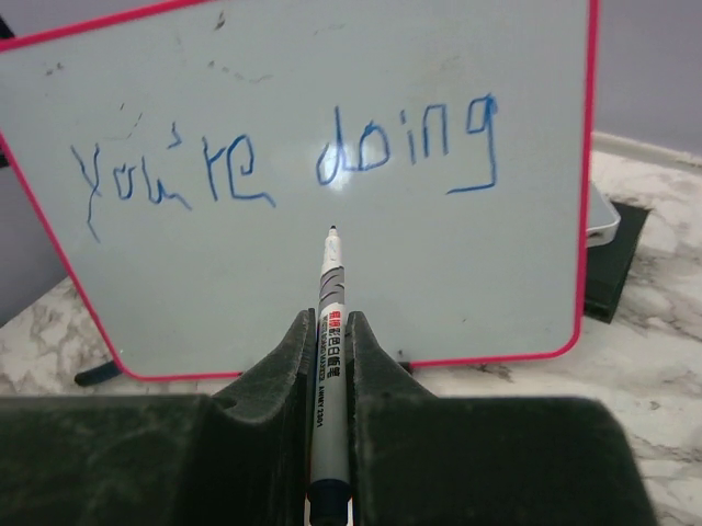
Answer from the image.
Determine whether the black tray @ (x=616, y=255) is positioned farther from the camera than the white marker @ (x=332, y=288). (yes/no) yes
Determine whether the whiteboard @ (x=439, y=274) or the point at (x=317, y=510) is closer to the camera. the point at (x=317, y=510)
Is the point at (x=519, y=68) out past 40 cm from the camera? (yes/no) no
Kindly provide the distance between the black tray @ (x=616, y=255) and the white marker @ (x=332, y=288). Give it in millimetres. 305 mm
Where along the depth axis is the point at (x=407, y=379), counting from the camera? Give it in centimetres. 8.9 cm
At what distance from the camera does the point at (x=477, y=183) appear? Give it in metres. 0.292 m
